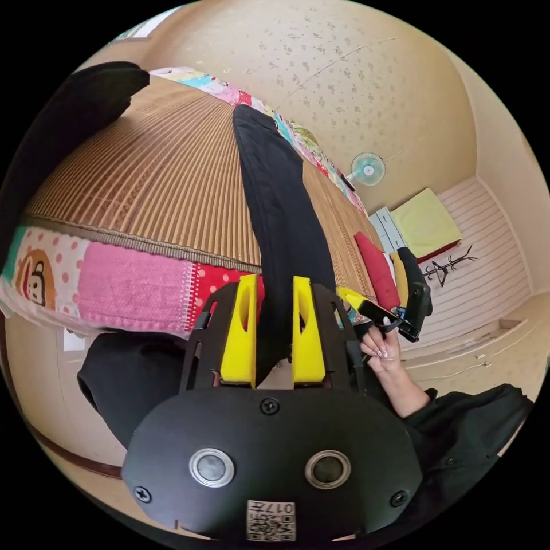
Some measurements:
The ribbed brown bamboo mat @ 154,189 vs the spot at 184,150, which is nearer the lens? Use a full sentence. From the camera's viewpoint, the closer of the ribbed brown bamboo mat @ 154,189 and the spot at 184,150 is the ribbed brown bamboo mat @ 154,189.
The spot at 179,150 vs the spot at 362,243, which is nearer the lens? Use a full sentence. From the camera's viewpoint, the closer of the spot at 179,150 and the spot at 362,243 is the spot at 179,150.
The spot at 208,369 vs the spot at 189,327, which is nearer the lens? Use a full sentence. From the camera's viewpoint, the closer of the spot at 208,369 and the spot at 189,327 is the spot at 208,369.
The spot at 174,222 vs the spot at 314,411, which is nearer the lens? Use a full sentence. From the camera's viewpoint, the closer of the spot at 174,222 and the spot at 314,411 is the spot at 314,411.
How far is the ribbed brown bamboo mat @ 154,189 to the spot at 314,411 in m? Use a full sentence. The actual distance between the ribbed brown bamboo mat @ 154,189 and the spot at 314,411 is close to 0.304 metres.
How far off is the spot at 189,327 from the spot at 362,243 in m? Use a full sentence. The direct distance between the spot at 362,243 and the spot at 189,327 works out to 0.870 metres.
